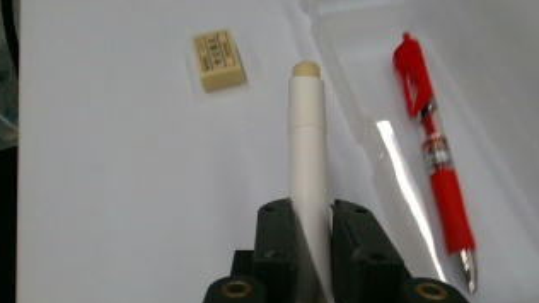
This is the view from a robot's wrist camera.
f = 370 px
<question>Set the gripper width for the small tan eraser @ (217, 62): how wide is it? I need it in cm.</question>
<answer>Roughly 2.4 cm</answer>
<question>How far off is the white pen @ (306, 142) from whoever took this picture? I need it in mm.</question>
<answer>Roughly 97 mm</answer>
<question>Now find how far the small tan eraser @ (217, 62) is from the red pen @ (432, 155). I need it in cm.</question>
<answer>Roughly 12.0 cm</answer>
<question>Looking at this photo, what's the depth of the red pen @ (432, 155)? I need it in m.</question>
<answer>Roughly 0.171 m</answer>
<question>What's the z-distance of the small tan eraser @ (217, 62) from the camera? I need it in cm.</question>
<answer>Roughly 19.9 cm</answer>
